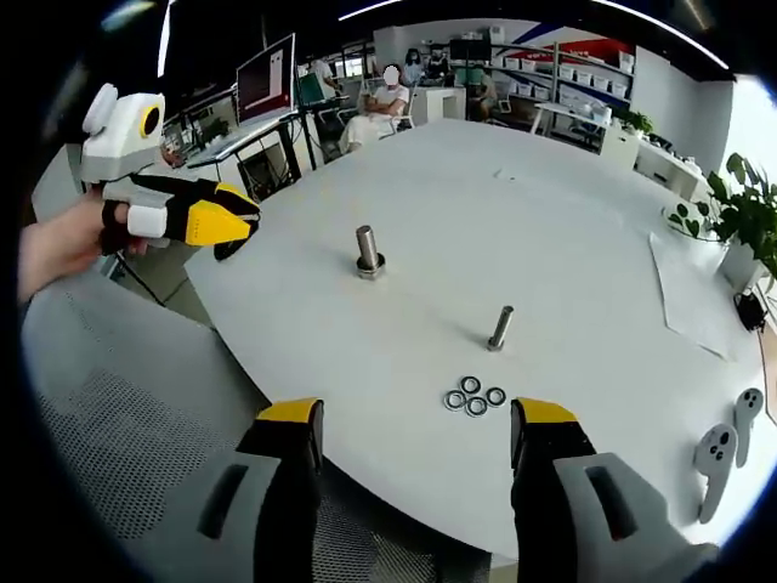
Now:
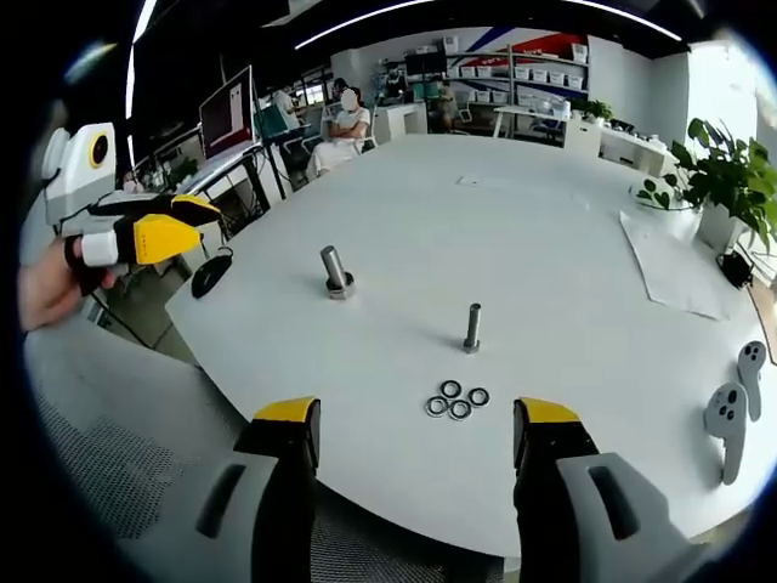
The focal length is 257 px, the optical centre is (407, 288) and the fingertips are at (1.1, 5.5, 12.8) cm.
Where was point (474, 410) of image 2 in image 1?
[489, 409]
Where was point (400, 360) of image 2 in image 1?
[423, 349]
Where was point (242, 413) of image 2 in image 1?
[255, 383]
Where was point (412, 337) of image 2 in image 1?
[436, 328]
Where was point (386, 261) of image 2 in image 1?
[419, 247]
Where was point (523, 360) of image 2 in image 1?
[543, 366]
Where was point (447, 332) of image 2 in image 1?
[472, 327]
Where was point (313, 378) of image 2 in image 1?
[333, 357]
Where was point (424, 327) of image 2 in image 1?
[449, 320]
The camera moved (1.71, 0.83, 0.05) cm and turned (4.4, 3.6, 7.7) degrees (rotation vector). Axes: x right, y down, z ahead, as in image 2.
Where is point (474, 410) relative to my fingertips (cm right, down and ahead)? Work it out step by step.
Match in image 1: (489, 409)
Lens distortion: too large to triangulate
Depth ≈ 19.6 cm
Right of the camera ≈ 5.7 cm
Down from the camera ≈ 10.4 cm
Offset = (right, down, depth) - fingertips = (5.7, 10.4, 19.6) - (1.1, 5.5, 12.8) = (4.6, 4.9, 6.8) cm
Is that point where the fingertips would close? no
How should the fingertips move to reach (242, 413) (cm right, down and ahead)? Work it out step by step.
Match in image 1: (255, 383)
Lens distortion: too large to triangulate
Depth ≈ 20.7 cm
Right of the camera ≈ -17.7 cm
Down from the camera ≈ 13.4 cm
Offset = (right, down, depth) - fingertips = (-17.7, 13.4, 20.7) - (1.1, 5.5, 12.8) = (-18.8, 7.9, 7.9) cm
Is that point where the fingertips would close? no
